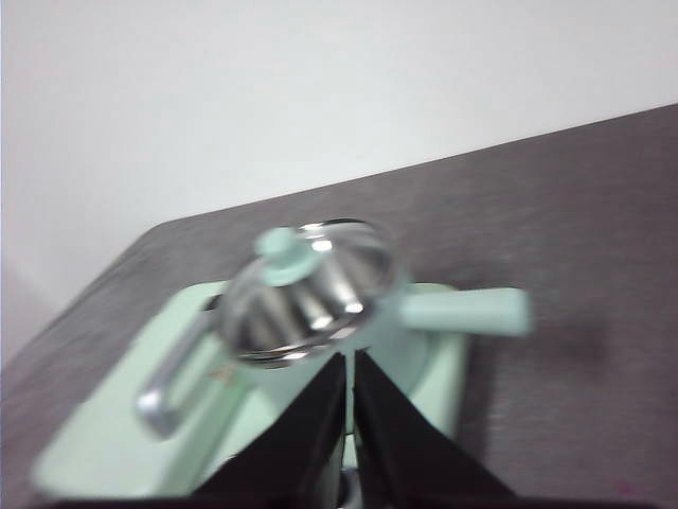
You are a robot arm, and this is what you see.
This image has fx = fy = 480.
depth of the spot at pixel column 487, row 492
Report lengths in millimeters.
66

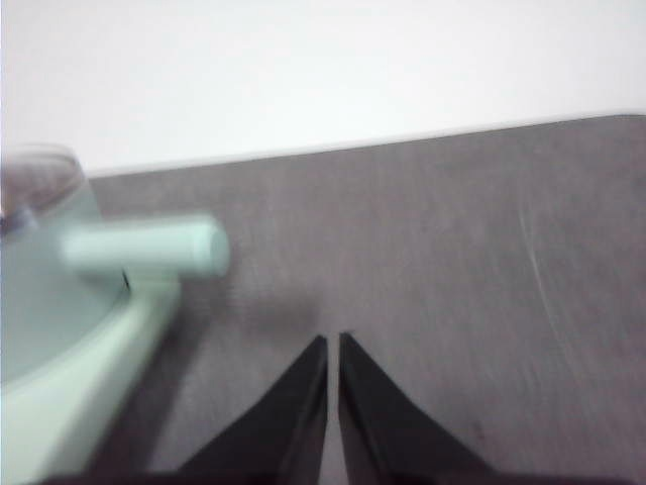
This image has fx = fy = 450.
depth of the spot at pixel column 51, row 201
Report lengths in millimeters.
238

